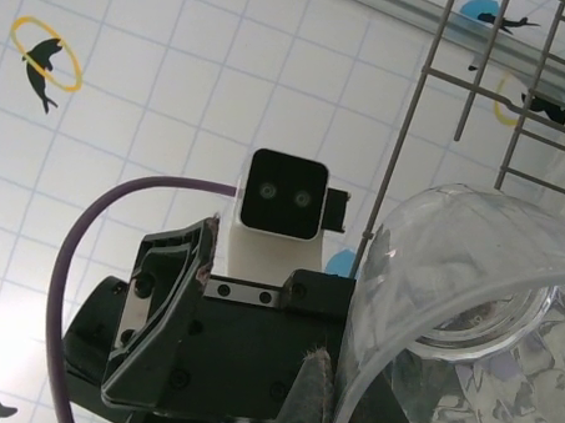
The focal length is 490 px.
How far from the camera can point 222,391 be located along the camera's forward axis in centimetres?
19.6

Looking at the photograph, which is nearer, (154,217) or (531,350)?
(531,350)

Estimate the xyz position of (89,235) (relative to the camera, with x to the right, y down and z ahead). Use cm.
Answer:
(-26.2, 3.2, 69.2)

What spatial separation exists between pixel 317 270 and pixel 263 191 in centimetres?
5.0

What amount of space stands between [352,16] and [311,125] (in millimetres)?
156

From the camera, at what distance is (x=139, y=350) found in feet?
0.54

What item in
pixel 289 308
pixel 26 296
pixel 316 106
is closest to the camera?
pixel 289 308

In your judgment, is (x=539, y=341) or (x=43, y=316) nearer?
(x=539, y=341)

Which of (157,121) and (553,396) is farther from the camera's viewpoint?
(157,121)

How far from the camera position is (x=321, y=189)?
250 millimetres

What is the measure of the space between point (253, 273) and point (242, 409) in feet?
0.24

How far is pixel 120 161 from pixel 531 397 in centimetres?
62.9

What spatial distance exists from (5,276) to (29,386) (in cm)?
15.8

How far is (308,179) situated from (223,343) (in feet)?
0.30

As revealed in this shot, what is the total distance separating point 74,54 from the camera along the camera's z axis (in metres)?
0.67

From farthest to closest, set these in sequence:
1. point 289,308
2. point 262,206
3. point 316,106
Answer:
point 316,106 > point 262,206 > point 289,308

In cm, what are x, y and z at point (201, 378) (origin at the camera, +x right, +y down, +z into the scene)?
(-3.1, 6.5, 19.7)

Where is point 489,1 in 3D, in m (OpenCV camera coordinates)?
(0.246, -0.249, 0.551)

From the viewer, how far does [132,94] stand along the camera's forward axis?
26.33 inches

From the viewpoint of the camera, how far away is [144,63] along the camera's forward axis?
66.4cm

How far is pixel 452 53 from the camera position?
645mm

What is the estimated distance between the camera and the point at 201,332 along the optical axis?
207mm

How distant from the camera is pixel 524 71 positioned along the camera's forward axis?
62.8cm
